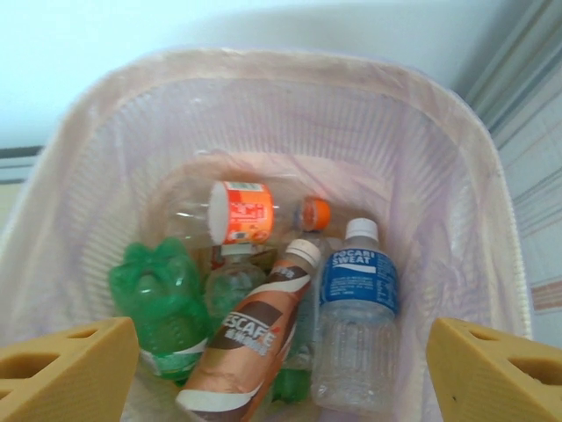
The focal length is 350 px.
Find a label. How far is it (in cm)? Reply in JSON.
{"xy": [362, 274], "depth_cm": 28.3}
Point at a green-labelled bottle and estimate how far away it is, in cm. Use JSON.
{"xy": [154, 286], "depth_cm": 23.1}
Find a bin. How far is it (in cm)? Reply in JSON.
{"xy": [385, 142], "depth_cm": 25.3}
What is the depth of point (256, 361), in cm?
25.1
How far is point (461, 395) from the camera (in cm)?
7.8
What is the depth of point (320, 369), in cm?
25.9
